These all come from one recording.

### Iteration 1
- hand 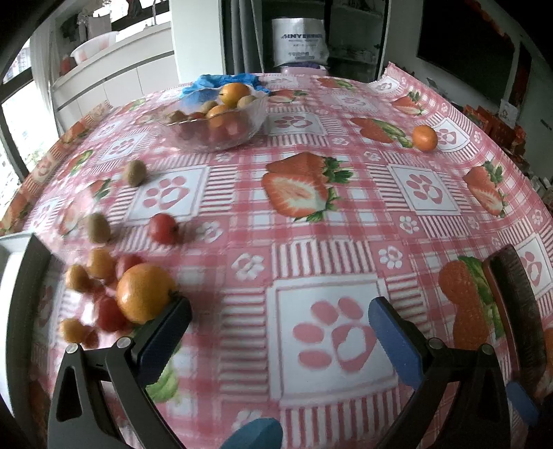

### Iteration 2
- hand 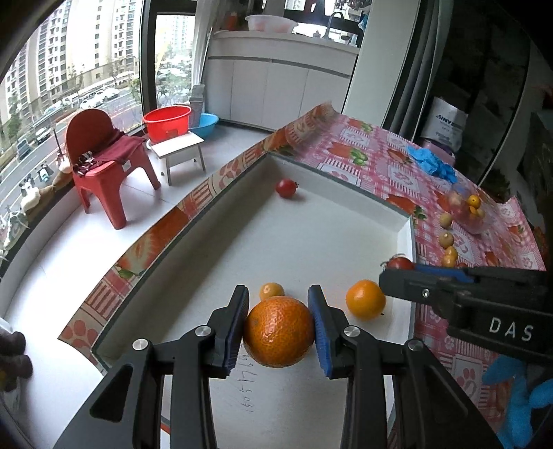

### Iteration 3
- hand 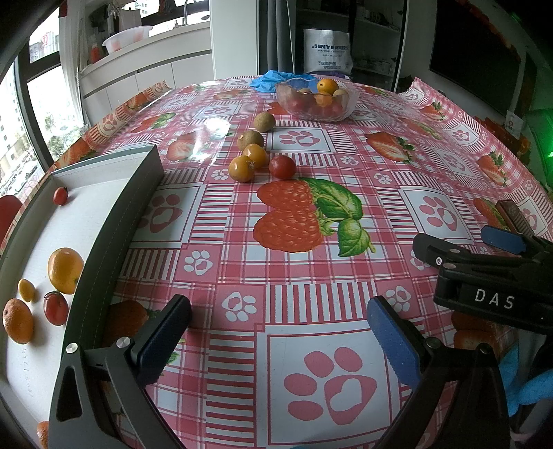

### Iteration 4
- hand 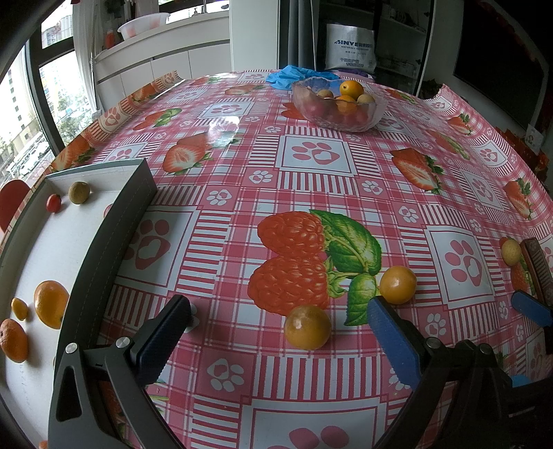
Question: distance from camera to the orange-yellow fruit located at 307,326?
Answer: Roughly 8.9 centimeters.

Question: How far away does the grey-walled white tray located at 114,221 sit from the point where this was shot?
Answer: Roughly 11.5 centimeters.

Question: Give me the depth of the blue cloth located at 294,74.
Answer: Roughly 34.4 centimeters.

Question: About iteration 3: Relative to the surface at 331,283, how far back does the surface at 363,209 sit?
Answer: Roughly 3.9 centimeters.

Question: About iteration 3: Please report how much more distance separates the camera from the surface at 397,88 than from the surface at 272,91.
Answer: Roughly 91.9 centimeters.

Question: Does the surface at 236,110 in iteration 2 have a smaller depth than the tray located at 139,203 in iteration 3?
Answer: Nope.

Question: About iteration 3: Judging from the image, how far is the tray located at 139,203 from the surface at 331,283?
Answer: Roughly 16.1 centimeters.

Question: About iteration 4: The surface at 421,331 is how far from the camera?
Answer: Roughly 10.1 centimeters.

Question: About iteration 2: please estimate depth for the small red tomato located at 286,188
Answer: Roughly 25.1 centimeters.

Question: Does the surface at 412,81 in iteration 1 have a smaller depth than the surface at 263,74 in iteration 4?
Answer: Yep.

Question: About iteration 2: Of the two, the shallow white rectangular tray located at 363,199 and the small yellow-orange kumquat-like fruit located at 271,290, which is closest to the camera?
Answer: The small yellow-orange kumquat-like fruit.

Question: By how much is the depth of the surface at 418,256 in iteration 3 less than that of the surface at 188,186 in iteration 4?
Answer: 4.2 centimeters.

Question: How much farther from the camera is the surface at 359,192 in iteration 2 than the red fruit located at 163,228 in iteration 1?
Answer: 12.6 centimeters.

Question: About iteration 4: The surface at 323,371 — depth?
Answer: Roughly 9.2 centimeters.

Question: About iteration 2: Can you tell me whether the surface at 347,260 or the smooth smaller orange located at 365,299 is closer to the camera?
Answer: The smooth smaller orange located at 365,299.

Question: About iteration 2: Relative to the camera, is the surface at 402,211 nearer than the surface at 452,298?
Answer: Nope.

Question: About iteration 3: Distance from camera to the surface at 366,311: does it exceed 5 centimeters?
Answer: Yep.

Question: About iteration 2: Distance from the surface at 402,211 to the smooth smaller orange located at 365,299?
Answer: Roughly 14.7 centimeters.

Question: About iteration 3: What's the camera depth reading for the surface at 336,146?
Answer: Roughly 22.6 centimeters.

